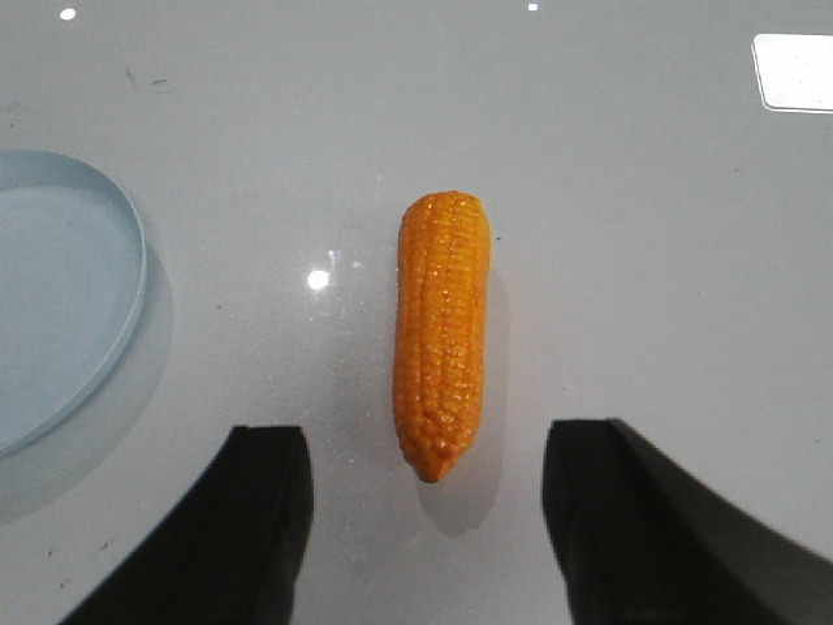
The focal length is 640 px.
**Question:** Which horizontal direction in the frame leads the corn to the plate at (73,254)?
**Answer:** left

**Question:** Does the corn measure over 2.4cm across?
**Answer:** yes

